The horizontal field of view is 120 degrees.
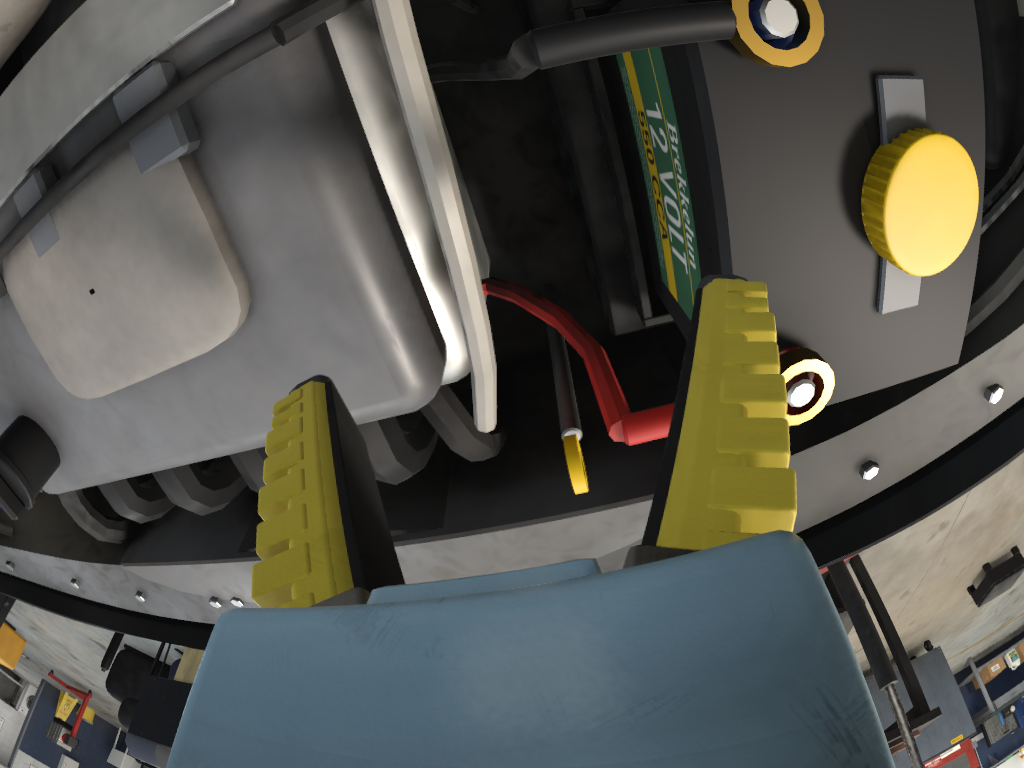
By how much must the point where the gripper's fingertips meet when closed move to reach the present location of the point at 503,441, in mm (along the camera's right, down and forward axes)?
(-9, 57, 301)

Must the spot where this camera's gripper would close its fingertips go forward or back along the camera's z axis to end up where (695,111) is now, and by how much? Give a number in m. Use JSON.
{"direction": "forward", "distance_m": 0.026}

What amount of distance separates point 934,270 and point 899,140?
67 mm

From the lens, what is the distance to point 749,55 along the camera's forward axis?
13.6cm

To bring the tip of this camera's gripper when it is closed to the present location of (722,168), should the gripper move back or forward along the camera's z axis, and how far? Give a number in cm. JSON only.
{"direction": "forward", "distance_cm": 3.1}

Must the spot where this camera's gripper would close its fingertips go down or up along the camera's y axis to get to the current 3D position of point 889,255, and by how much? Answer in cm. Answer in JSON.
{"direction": "up", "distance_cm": 5.4}

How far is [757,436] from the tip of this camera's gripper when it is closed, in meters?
0.080

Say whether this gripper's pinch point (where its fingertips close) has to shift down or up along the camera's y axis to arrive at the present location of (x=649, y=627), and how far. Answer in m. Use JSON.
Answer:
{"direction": "down", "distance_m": 0.028}

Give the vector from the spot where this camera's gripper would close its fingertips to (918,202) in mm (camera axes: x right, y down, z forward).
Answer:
(179, -76, 13)

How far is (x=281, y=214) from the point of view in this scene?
8.05 inches

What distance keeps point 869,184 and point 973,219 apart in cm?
6.8

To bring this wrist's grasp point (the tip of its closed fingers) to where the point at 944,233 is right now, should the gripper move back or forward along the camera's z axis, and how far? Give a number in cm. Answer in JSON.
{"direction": "forward", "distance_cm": 2.0}

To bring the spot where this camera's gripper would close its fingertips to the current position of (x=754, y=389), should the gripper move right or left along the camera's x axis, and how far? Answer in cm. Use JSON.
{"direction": "right", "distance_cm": 4.2}

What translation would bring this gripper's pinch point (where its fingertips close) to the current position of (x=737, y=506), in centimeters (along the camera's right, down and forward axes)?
(3.1, 2.2, -7.8)

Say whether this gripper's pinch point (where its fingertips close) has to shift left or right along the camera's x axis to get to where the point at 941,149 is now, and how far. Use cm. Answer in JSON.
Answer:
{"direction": "right", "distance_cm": 18.8}

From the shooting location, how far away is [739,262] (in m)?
0.194

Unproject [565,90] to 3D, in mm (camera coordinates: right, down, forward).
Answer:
(39, -215, 313)

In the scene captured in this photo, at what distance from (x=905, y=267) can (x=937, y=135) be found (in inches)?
2.55

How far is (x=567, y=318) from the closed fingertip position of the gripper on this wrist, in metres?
0.185

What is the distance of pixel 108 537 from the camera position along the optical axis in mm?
470
